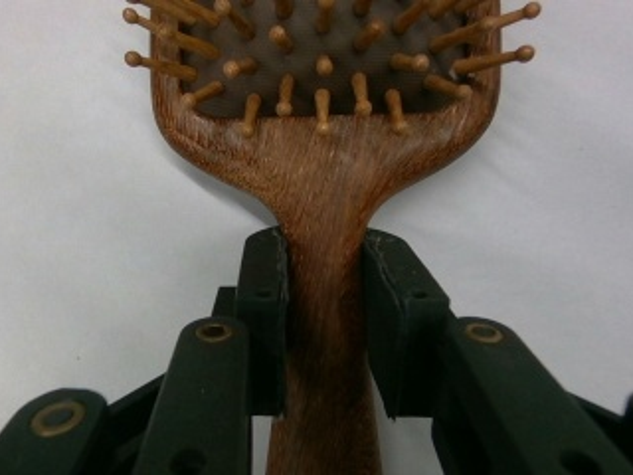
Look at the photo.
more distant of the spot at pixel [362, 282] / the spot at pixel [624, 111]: The spot at pixel [624, 111]
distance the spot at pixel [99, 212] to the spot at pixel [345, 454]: 8.3cm
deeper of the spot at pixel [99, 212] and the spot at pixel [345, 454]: The spot at pixel [99, 212]
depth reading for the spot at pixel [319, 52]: 8.6cm
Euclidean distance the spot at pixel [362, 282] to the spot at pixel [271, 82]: 4.4cm
